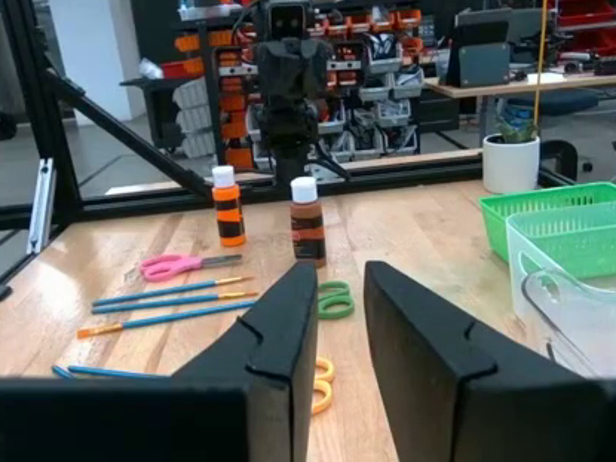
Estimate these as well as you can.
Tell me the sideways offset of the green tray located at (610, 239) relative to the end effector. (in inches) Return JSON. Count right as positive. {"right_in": 10.5}
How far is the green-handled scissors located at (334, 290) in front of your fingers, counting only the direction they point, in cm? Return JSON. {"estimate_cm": 31.4}
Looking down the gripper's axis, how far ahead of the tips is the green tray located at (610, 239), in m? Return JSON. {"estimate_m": 0.281}
